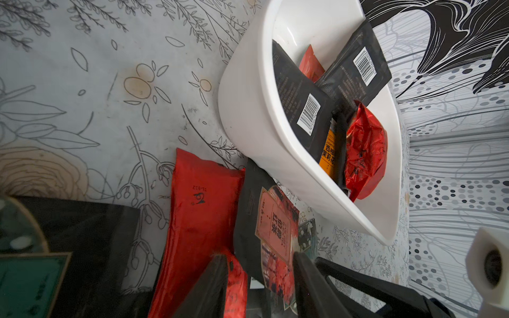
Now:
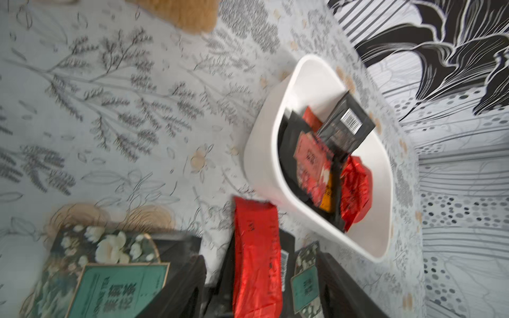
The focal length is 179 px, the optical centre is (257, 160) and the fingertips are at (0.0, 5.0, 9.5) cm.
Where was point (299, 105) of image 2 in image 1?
[297, 45]
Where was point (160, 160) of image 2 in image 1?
[54, 68]
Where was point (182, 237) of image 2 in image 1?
[101, 208]
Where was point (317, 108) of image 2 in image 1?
[321, 49]
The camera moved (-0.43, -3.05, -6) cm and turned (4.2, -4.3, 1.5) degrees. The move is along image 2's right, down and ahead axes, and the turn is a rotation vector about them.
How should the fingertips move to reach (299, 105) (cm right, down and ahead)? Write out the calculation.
Match in image 1: (297, 45)
Lens distortion: small
With the camera's turn undone = (297, 45) rotated by (-4.2, 4.3, -1.5) degrees = (306, 60)
Shift in y = 60 - 105 = -45 px
Pixels from centre = 60 - 160 = -100 px
Depth = (focal length * move down - pixels from centre * move ahead) / shift = (179 * (-3.05) - (-100) * (-6)) / (-45) = (-545.95 - 600) / (-45) = -1145.95 / (-45) = 25.5 cm
Right of the camera ≈ 6.0 cm
Down from the camera ≈ -7.3 cm
Offset = (right, down, depth) - fingertips = (6.0, -7.3, 25.5) - (0.0, 5.0, 9.5) = (6.0, -12.3, 16.0) cm
Between the fingers? no
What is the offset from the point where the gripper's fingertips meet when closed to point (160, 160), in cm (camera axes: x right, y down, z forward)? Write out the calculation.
Match in image 1: (54, 68)
Lens distortion: small
With the camera's turn undone = (54, 68) rotated by (-4.2, 4.3, -1.5) degrees = (86, 95)
Shift in x = 86 - 160 = -74 px
Pixels from centre = 86 - 257 = -171 px
Depth = (focal length * move right - pixels from centre * move ahead) / shift = (179 * (-0.43) - (-171) * (-6)) / (-74) = (-76.97 - 1026) / (-74) = -1102.97 / (-74) = 14.9 cm
Right of the camera = (x - centre x) * depth / focal length = (160 - 257) * 14.9 / 179 = -8.1 cm
Down from the camera = (y - centre y) * depth / focal length = (160 - 160) * 14.9 / 179 = 0.0 cm
Offset = (right, down, depth) - fingertips = (-8.1, 0.0, 14.9) - (0.0, 5.0, 9.5) = (-8.1, -5.0, 5.4) cm
Between the fingers? no
